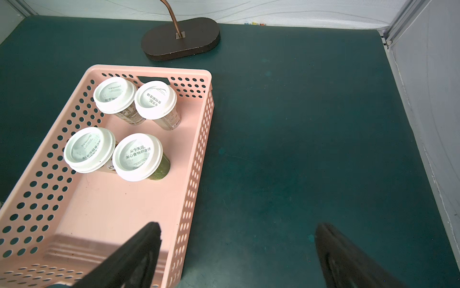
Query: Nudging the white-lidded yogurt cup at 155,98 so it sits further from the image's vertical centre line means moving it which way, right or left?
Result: Left.
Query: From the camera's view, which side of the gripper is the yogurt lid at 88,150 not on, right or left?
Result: Right.
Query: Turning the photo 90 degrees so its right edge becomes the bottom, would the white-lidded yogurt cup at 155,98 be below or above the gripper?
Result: Above.
